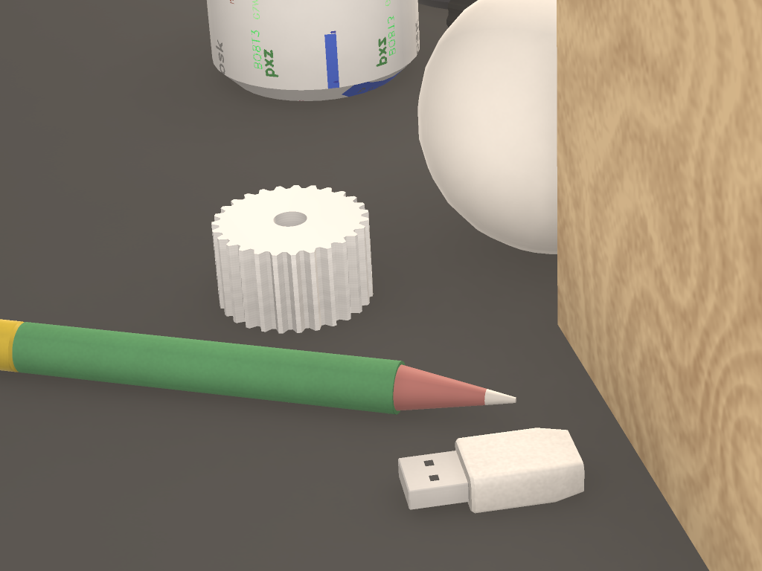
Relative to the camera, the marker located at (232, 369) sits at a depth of 0.400m.
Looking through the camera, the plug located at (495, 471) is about 0.362m away.
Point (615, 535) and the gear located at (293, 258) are 0.106m apart.
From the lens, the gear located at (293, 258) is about 0.421m away.
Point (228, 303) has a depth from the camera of 0.437m.
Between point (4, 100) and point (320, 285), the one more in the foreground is point (320, 285).
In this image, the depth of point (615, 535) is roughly 0.357m.
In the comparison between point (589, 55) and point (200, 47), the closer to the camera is point (589, 55).
